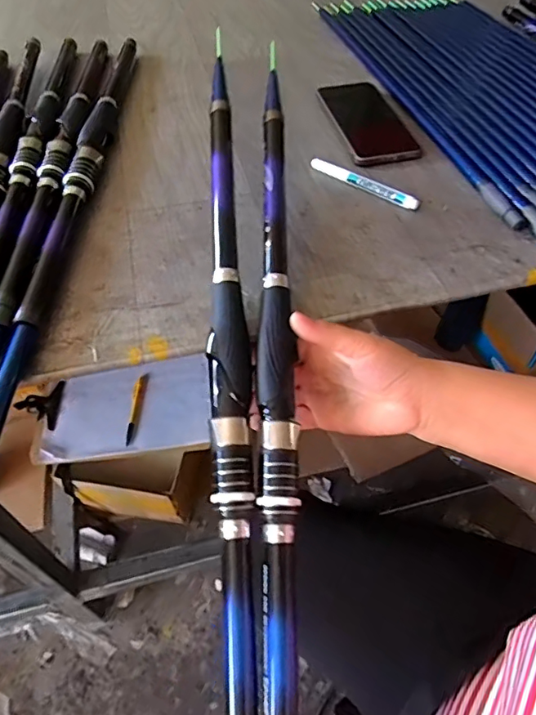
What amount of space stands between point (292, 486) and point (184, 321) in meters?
0.152

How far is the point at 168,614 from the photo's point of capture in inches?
40.16

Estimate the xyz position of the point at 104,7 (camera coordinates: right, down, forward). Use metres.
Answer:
(-0.271, -0.580, 0.803)

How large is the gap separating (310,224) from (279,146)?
0.078 metres

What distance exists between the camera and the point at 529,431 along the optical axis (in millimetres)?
368

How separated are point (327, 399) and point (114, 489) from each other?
0.586 m

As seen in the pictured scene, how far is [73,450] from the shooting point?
899 mm

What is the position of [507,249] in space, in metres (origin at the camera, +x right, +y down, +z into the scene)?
(0.212, -0.096, 0.448)

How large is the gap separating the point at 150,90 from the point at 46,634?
3.177ft

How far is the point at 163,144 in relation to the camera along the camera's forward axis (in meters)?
0.561

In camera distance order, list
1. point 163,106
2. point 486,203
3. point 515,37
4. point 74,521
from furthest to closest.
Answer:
point 74,521, point 515,37, point 163,106, point 486,203

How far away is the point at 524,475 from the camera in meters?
0.388

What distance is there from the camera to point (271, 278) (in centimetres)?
38.8

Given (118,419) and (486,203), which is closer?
(486,203)

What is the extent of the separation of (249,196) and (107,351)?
21.7 centimetres

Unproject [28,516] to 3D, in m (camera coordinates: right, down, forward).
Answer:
(-0.451, 0.294, 0.997)

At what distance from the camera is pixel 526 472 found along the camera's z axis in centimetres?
38.6

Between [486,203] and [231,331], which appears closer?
[231,331]

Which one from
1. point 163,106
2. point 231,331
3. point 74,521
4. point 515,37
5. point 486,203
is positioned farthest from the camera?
point 74,521

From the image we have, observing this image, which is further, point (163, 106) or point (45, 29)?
point (45, 29)

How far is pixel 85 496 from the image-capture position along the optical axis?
3.003 feet

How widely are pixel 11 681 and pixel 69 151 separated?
3.083 ft

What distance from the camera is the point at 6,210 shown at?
18.27 inches
